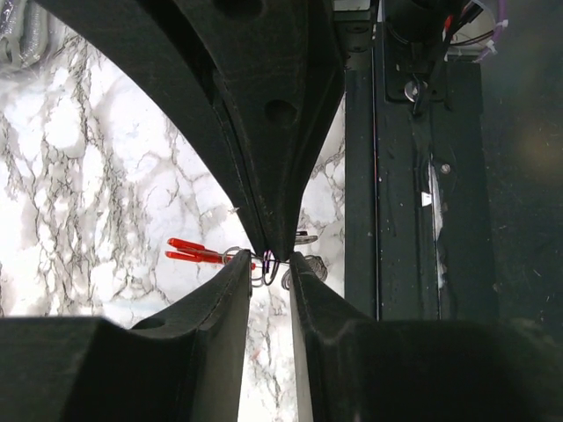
Distance of the point at [159, 224] from the lens? Answer in a sentence.
Answer:
The camera sees the point at [159, 224] at a depth of 38.1 cm.
Can you measure the point at [137, 286] to the point at [29, 116]? Answer in a sentence.
Answer:
The point at [137, 286] and the point at [29, 116] sit about 24.7 cm from each other.
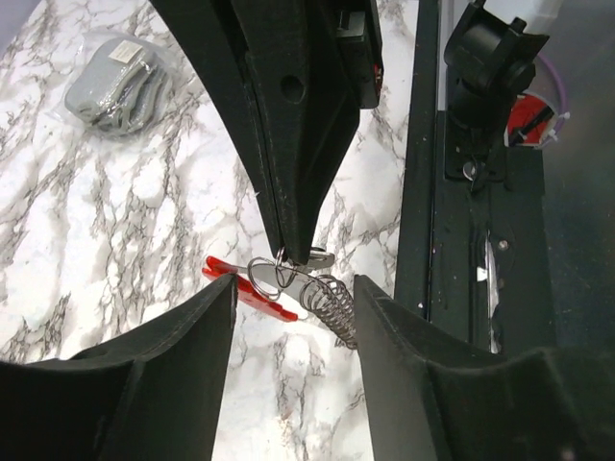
Distance of the point at [77, 55] from the lens? Answer in a sentence.
Answer:
The camera sees the point at [77, 55] at a depth of 63.4 cm.
Can you measure the point at [77, 55] to the point at [148, 74]? Answer in a sentence.
Answer:
The point at [77, 55] and the point at [148, 74] sit about 20.1 cm from each other.
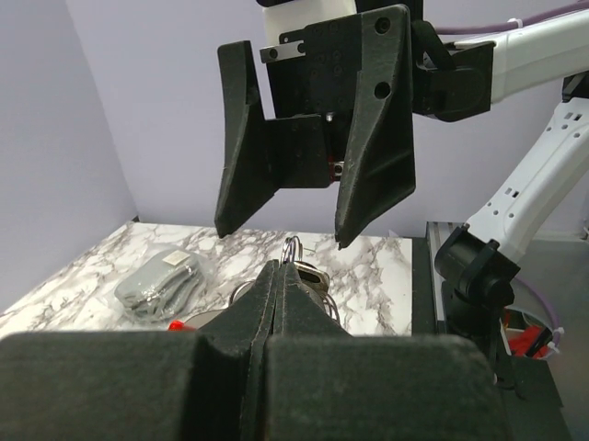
Distance of the point at [337, 254] from the lens? Answer in a sentence.
Answer:
The camera sees the point at [337, 254] at a depth of 71.2 cm.
Can you measure the point at [418, 148] to the point at [337, 254]? Answer in a sentence.
Answer:
The point at [418, 148] and the point at [337, 254] sit about 26.5 cm from each other.
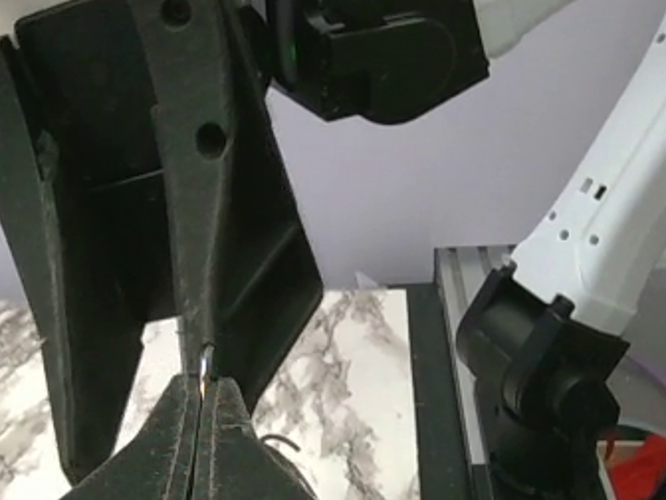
Distance of the point at [443, 38] from the lens? Answer in a sentence.
Answer:
The camera sees the point at [443, 38] at a depth of 30.6 cm.
Can you measure the point at [266, 294] to the point at [443, 38]? Answer in a sentence.
Answer:
The point at [266, 294] and the point at [443, 38] sit about 14.1 cm from each other.
